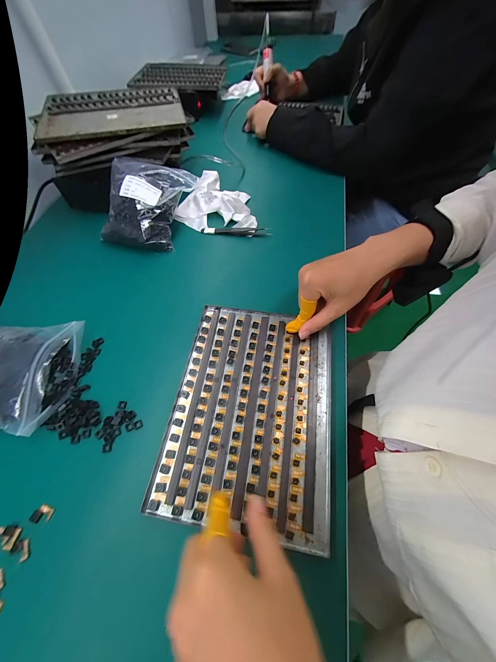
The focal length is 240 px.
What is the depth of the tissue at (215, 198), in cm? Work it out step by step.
Endpoints: (173, 217), (255, 218)
Actual size ≈ 15.8 cm
Apparent size = √((255 − 173)² + (218 − 217)²) = 82 px
Depth = focal length × actual size ÷ apparent size = 240 × 15.8 ÷ 82 = 46.2 cm
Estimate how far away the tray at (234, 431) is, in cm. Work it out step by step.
Endpoints: (234, 309), (236, 527)
Actual size ≈ 25.9 cm
Apparent size = √((236 − 234)² + (527 − 309)²) = 218 px
Depth = focal length × actual size ÷ apparent size = 240 × 25.9 ÷ 218 = 28.5 cm
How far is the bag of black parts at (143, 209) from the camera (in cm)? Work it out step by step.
Endpoints: (156, 163), (142, 249)
Actual size ≈ 15.2 cm
Apparent size = √((156 − 142)² + (249 − 163)²) = 87 px
Depth = focal length × actual size ÷ apparent size = 240 × 15.2 ÷ 87 = 41.9 cm
